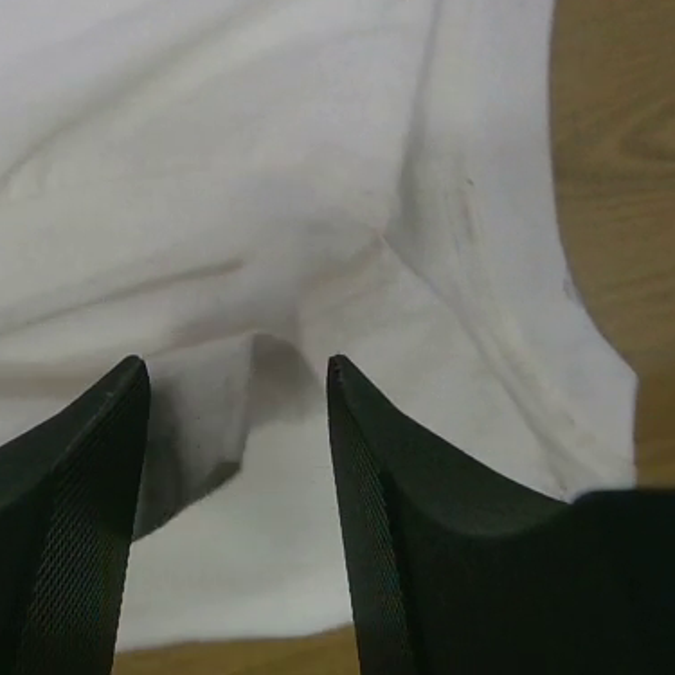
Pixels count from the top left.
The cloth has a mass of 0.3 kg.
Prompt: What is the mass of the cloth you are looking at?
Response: The cloth has a mass of 0.3 kg.

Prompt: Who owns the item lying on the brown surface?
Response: I can't tell from the photo.

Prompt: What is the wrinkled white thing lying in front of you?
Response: It is a piece of white fabric, possibly a garment such as a shirt.

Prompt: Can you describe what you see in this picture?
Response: Two dark gripper fingers are held over a wrinkled, partly folded white cloth lying on a brown, wood-grained surface.

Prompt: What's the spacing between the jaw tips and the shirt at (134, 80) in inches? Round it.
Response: 3 inches.

